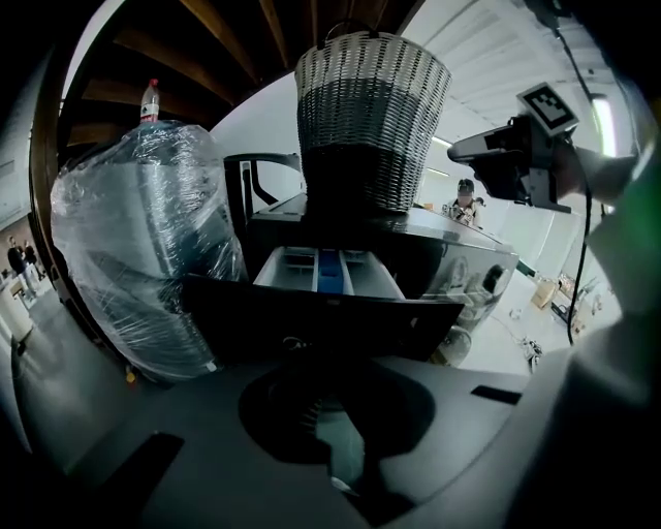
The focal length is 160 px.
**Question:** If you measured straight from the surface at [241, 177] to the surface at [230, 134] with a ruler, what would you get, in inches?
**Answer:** Straight line: 32.0 inches.

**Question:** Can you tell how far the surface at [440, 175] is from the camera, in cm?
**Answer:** The depth is 400.1 centimeters.

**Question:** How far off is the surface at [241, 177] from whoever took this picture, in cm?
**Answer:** Depth: 86.2 centimeters.

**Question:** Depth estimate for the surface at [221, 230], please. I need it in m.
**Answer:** That's 0.540 meters.

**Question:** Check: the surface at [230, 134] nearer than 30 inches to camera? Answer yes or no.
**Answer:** no

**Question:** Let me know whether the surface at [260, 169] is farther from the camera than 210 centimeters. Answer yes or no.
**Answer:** no

